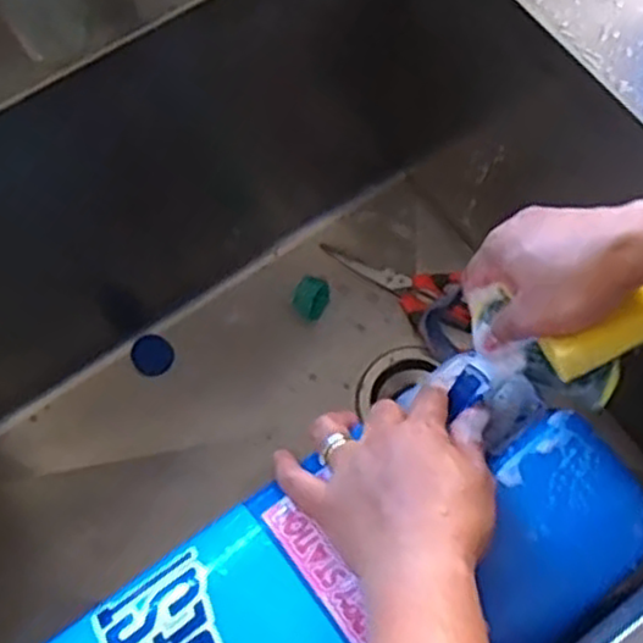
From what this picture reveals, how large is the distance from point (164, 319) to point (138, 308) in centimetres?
3.0

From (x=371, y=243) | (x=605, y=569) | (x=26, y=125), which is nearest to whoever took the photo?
(x=605, y=569)

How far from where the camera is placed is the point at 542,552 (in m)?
0.466

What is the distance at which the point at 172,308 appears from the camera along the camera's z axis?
3.015ft

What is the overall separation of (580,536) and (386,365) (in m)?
0.407

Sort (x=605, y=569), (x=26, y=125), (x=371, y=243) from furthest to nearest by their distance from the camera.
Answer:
(x=371, y=243) → (x=26, y=125) → (x=605, y=569)

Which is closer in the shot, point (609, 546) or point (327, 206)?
point (609, 546)

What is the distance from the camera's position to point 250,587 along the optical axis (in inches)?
18.12

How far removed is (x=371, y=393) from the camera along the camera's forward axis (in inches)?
33.77

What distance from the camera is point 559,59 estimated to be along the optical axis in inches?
21.29

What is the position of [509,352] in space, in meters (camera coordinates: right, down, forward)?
(0.115, 0.019, 0.511)

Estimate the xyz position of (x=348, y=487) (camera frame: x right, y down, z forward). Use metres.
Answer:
(0.015, 0.088, 0.454)

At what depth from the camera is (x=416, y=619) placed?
0.362m

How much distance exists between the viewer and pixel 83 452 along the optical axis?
858mm

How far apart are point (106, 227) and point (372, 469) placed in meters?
0.529

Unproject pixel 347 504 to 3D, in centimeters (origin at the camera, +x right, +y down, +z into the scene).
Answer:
(1.4, 9.6, 44.9)

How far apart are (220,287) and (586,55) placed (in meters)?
0.485

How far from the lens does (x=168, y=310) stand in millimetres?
917

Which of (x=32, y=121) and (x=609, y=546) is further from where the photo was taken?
(x=32, y=121)

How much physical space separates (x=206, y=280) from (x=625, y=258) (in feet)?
1.896

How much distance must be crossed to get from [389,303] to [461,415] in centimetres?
39.2

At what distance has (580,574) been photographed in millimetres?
473

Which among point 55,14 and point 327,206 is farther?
point 327,206
